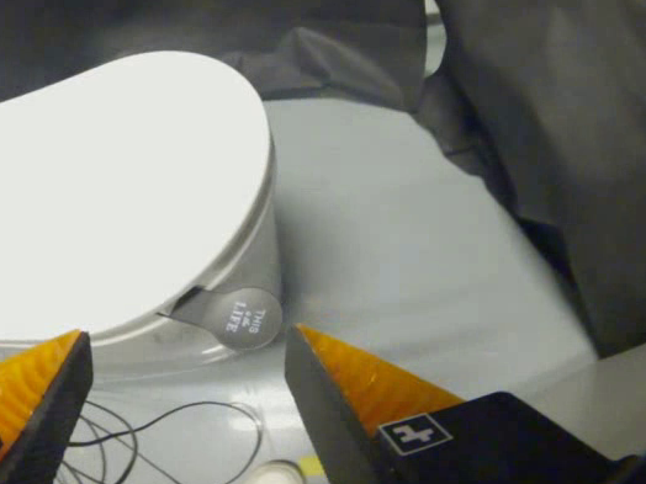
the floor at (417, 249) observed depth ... 69.8 centimetres
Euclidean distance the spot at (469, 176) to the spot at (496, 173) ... 7.3 centimetres
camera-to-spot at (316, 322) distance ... 65.1 centimetres
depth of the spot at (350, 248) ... 71.3 centimetres
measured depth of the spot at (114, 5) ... 64.3 centimetres
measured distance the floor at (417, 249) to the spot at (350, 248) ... 12.1 centimetres
